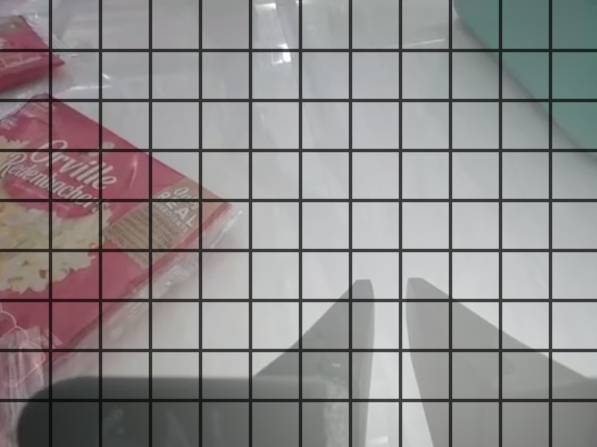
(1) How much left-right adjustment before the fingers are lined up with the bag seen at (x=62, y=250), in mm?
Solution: Left by 129 mm.
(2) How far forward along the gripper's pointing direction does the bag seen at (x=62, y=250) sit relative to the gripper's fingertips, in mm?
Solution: 54 mm.
